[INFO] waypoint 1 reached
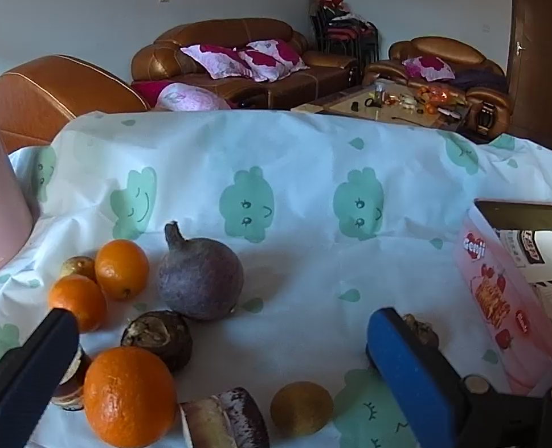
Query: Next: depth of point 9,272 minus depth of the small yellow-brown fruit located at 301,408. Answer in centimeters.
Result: 7.5cm
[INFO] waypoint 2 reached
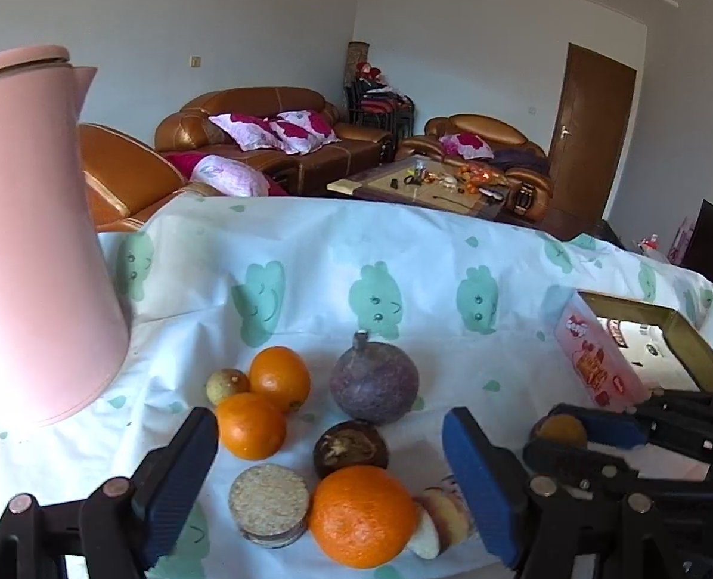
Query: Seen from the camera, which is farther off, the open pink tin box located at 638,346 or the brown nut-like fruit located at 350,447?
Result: the open pink tin box
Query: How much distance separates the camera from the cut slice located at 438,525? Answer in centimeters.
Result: 13.0cm
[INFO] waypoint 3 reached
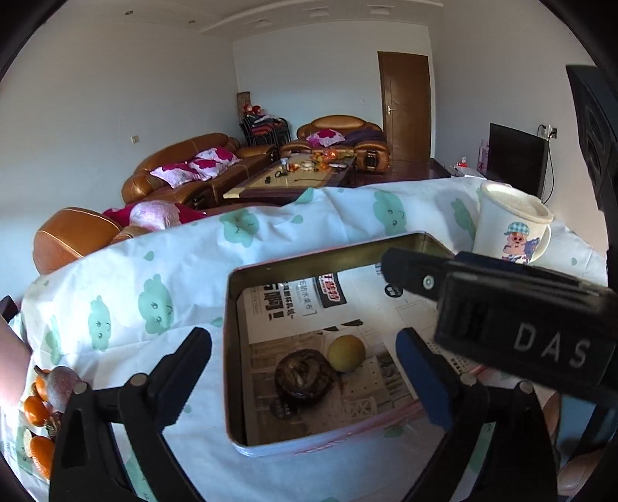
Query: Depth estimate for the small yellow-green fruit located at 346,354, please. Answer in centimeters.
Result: 14.7cm
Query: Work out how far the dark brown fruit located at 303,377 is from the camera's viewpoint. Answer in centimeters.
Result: 13.4cm
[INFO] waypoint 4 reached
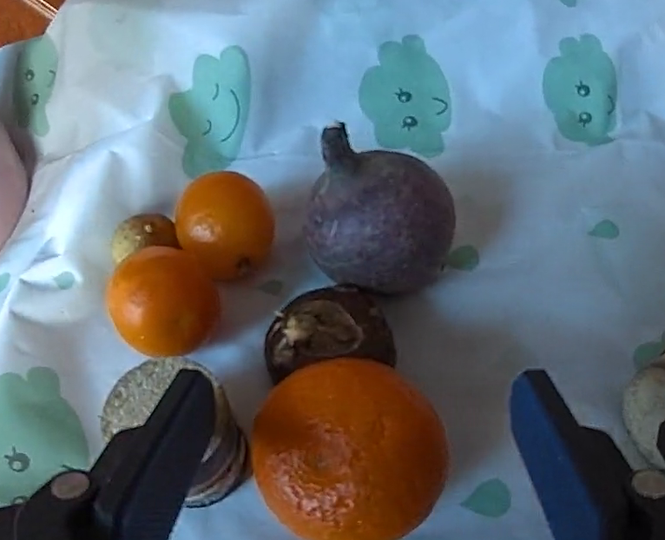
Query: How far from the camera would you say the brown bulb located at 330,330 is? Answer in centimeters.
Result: 14.8cm
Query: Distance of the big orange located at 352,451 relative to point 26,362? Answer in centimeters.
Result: 11.7cm
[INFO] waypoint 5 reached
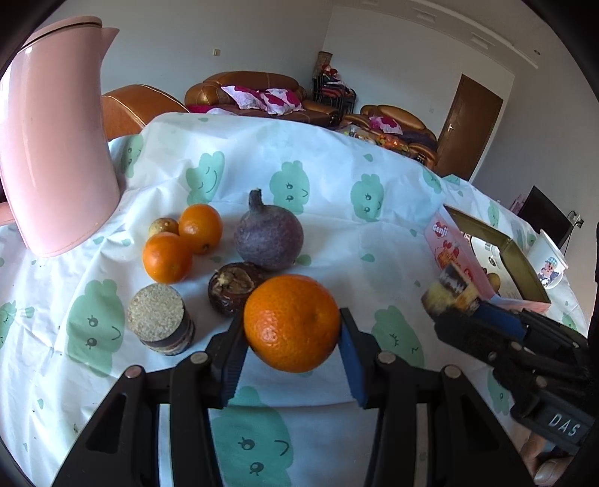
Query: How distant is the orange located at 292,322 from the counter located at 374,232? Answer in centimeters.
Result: 17.9cm
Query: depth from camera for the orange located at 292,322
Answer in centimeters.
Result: 9.0cm
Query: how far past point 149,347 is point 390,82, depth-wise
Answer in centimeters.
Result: 285.5cm
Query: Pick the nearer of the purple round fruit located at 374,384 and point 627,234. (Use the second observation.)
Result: the purple round fruit located at 374,384
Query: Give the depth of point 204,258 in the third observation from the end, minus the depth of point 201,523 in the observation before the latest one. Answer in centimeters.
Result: 9.4cm
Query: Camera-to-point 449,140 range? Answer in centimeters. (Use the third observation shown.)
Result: 292.2cm
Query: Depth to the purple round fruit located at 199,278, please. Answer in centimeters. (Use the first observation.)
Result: 17.6cm
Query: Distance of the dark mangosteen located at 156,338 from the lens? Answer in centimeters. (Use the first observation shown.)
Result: 16.1cm
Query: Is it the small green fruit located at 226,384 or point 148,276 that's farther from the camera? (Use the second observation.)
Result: point 148,276
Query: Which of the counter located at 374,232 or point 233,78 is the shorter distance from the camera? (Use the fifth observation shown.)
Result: the counter located at 374,232
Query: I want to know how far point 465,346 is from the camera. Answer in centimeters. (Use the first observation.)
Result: 18.6cm
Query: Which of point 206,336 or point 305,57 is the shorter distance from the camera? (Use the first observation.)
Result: point 206,336
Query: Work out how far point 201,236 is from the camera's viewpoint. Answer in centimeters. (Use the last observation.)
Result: 16.0cm
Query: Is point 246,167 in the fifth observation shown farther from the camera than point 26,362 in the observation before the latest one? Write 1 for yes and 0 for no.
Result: 1
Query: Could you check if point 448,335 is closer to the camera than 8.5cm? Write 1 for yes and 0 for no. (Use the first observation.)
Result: 0
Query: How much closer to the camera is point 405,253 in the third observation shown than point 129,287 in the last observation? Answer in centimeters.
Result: 2.7cm
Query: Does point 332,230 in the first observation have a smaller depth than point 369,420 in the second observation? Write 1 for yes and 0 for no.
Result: 0
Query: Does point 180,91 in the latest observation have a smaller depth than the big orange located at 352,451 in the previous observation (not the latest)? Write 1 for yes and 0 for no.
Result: 0
